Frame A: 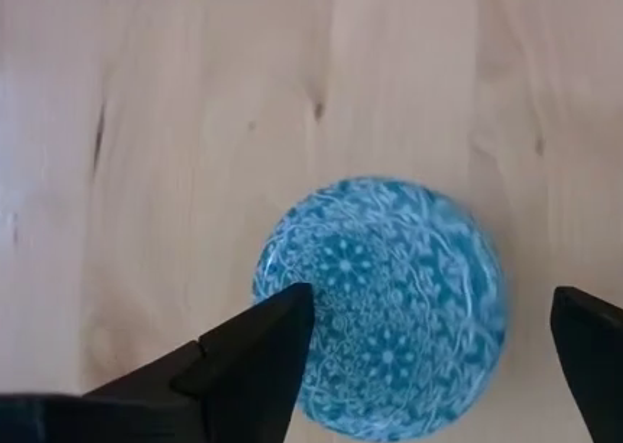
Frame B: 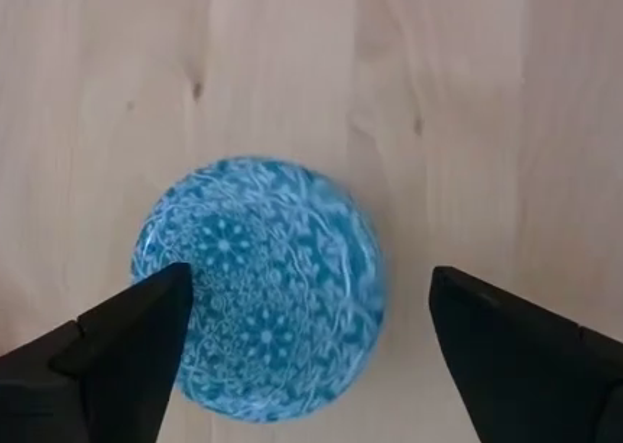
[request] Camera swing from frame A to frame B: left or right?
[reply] right
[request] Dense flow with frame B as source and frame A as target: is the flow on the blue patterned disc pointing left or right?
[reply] right
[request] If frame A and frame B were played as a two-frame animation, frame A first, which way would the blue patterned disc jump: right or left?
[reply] left
